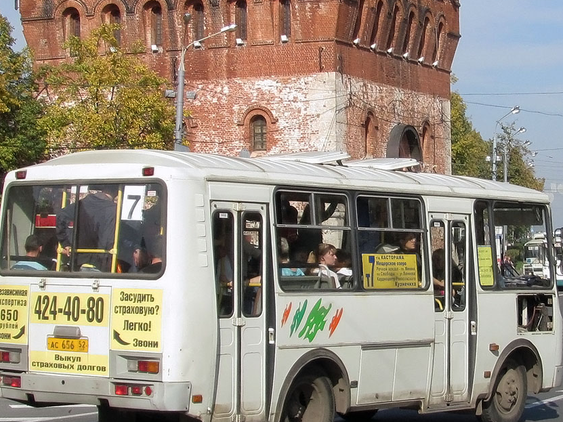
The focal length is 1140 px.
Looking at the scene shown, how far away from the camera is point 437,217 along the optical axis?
1154 centimetres

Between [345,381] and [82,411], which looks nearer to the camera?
[345,381]

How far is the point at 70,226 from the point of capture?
9.33 metres

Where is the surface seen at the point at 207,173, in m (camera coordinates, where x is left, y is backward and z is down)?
(0.59, -9.16, -0.30)

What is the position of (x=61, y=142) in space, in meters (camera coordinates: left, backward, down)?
(8.59, -44.54, -2.68)

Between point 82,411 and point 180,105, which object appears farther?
point 180,105

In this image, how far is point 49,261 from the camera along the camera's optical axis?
9.40 metres

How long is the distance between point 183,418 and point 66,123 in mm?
35018

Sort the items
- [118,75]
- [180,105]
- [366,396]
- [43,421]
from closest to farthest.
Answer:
[366,396] < [43,421] < [180,105] < [118,75]

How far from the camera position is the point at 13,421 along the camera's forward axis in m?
12.3

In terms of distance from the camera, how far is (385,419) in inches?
511

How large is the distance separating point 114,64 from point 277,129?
701cm

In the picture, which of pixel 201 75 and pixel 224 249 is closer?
pixel 224 249

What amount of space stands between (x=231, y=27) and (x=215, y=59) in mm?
11379

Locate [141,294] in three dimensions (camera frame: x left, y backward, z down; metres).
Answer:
(1.08, -8.78, 0.64)

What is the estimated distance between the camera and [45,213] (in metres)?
9.59

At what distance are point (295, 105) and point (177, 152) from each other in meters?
35.9

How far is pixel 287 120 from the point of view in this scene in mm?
45504

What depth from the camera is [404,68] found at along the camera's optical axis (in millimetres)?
50419

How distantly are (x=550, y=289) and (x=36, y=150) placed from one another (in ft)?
116

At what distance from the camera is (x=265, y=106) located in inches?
1807

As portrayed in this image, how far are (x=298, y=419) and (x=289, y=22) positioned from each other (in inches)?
1443

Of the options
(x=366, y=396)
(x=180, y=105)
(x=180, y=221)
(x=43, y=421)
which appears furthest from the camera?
(x=180, y=105)
